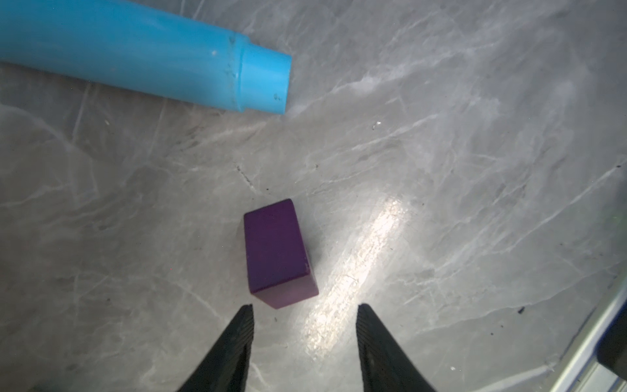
The block seen at x=275, y=250 is located 3.2 centimetres from the end effector's fingertips.
